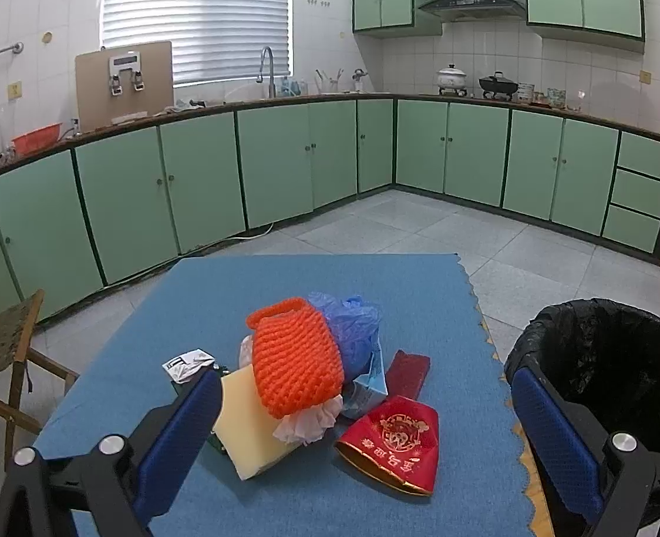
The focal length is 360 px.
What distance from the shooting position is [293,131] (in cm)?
201.5

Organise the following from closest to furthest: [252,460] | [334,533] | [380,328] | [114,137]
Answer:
1. [334,533]
2. [252,460]
3. [380,328]
4. [114,137]

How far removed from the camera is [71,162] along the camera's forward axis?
4.076 feet

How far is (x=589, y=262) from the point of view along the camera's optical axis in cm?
160.0

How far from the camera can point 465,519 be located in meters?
0.234

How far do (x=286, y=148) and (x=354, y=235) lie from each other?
65.1cm

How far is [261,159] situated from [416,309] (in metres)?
1.658

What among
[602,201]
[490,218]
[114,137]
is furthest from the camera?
[490,218]

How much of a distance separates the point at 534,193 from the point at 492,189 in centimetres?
30.3

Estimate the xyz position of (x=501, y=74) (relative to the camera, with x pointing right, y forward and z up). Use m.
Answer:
(1.154, 2.028, 1.351)

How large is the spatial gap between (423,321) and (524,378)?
399mm

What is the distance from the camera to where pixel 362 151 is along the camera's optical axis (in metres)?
2.467

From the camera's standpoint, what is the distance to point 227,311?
54.6cm

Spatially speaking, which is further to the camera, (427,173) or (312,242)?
(427,173)

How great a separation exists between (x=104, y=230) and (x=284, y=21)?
192.6cm

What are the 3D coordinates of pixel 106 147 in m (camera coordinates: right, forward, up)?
(-1.033, 1.347, 0.536)

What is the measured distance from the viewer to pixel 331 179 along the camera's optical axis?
2.346 meters

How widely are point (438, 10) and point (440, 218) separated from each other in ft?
5.255

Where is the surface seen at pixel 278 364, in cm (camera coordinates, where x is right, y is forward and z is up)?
(-4.3, 28.7, -7.8)

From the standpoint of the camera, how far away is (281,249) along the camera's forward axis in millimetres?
1936

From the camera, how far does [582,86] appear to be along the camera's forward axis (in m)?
1.822

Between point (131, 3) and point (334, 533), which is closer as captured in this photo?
point (334, 533)

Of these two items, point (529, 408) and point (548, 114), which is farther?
point (548, 114)
